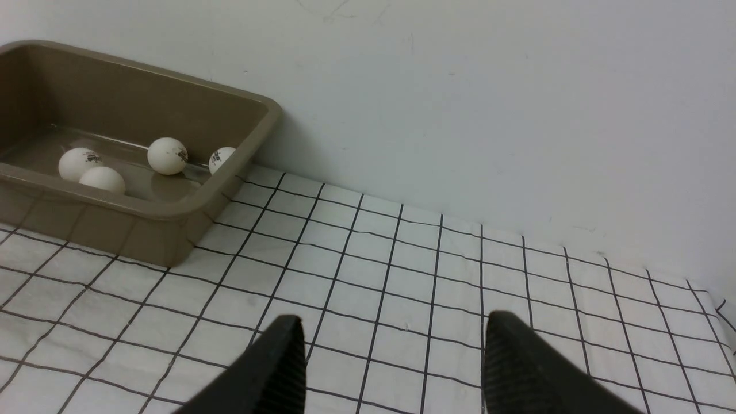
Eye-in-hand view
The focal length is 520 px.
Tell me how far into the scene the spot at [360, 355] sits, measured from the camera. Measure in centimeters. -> The spot at [360, 355] sits about 43.0 centimeters away.
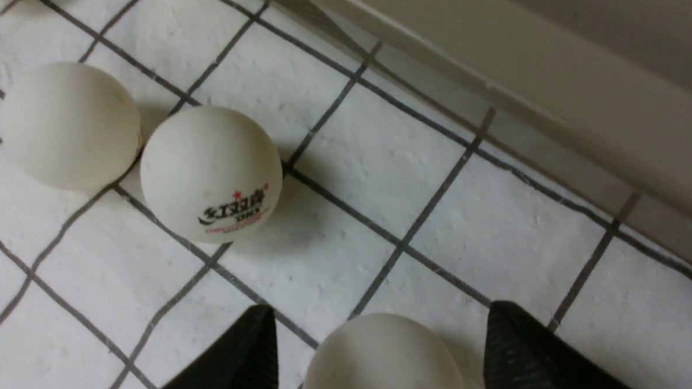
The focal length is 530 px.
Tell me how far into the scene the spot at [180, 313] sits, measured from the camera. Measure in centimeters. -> The spot at [180, 313] sits about 17.3 centimeters away.
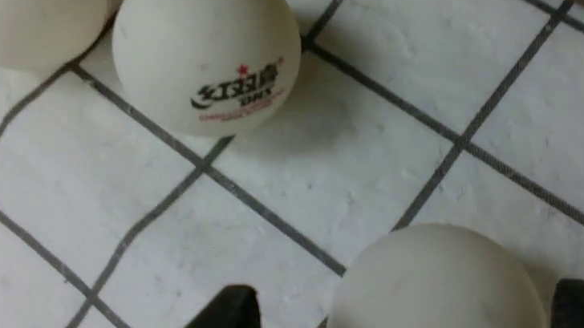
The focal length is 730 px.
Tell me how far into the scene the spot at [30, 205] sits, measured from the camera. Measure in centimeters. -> The spot at [30, 205] sits about 19.4 centimeters away.
